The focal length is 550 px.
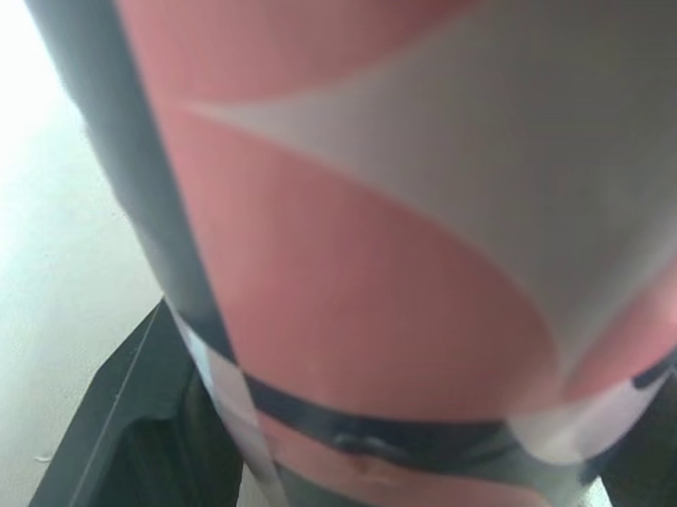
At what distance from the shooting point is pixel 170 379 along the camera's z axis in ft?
0.209

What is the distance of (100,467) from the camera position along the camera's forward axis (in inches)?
2.26

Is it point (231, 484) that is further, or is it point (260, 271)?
point (231, 484)

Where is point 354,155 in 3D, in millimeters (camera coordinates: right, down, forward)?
(1, -8, 42)

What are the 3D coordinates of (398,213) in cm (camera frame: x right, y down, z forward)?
(0.5, -0.3, 4.4)

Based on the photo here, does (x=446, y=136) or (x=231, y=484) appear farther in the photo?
(x=231, y=484)

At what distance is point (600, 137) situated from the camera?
0.040 meters

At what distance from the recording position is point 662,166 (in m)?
0.042

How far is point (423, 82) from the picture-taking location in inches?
1.52

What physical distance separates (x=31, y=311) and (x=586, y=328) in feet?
0.378

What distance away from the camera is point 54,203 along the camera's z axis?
146 millimetres

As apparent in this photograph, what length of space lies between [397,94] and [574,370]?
35 mm

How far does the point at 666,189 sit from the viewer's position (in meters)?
0.043

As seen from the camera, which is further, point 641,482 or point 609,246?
point 641,482

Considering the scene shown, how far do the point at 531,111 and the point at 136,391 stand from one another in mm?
51

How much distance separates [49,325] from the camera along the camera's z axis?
11.9 cm

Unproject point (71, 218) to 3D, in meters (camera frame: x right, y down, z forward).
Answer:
(-0.069, -0.009, 0.142)

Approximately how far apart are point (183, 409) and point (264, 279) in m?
0.021

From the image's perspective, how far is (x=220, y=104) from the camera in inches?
1.70
